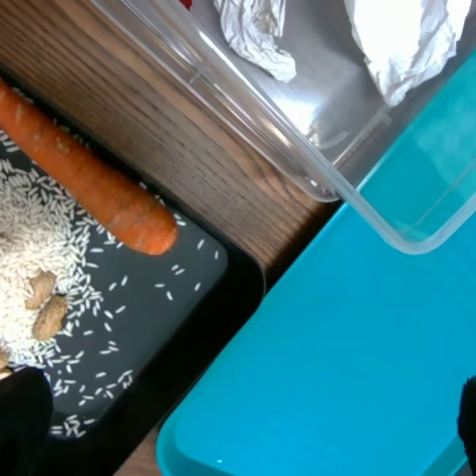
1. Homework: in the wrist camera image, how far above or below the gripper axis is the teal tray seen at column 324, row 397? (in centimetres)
19.1 centimetres down.
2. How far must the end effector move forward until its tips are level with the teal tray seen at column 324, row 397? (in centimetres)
18.1 centimetres.
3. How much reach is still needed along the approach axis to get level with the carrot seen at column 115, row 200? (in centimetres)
12.9 centimetres.
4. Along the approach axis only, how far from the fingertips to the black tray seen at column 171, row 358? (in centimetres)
14.4 centimetres.
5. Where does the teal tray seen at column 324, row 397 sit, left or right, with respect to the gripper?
Right.
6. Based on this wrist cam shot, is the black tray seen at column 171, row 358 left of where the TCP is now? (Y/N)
Y.
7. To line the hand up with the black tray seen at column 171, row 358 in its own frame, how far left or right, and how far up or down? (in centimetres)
5.5 centimetres left and 11.9 centimetres down.
